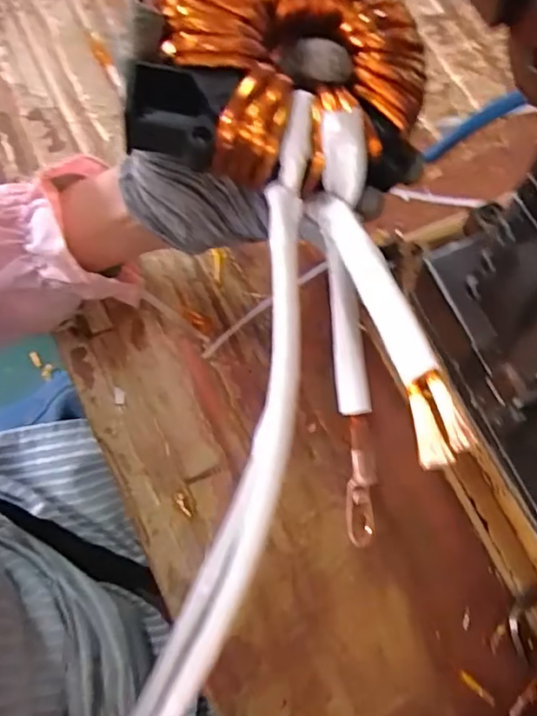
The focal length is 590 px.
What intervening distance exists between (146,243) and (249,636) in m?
0.236

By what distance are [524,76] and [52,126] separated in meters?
0.373

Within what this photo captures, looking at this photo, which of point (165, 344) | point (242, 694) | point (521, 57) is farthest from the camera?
point (165, 344)

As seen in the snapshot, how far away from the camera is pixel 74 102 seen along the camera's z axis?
0.481 m

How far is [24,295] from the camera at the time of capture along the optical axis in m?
0.377

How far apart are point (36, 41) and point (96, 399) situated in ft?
1.047

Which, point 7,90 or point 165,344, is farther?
point 7,90

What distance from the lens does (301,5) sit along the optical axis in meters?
0.268

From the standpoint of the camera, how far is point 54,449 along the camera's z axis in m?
0.478

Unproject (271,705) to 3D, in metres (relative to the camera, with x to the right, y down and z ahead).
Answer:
(0.004, 0.188, 0.328)

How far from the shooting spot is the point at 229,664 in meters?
0.337

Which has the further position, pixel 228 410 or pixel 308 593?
pixel 228 410

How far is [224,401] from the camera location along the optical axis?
0.392 metres

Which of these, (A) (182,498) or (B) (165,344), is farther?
(B) (165,344)

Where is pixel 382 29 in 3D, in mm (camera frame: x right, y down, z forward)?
(53, -149, 258)

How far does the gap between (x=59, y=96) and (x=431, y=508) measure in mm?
419

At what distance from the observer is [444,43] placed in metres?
0.486

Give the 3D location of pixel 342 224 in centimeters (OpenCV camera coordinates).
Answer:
(3.3, -5.7, 24.6)

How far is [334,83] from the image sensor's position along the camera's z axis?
0.248 meters

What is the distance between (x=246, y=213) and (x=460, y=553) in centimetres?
23.7

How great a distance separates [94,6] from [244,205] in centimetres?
32.1

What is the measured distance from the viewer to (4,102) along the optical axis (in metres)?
0.475

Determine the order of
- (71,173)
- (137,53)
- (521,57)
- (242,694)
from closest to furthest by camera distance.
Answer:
(521,57)
(137,53)
(242,694)
(71,173)
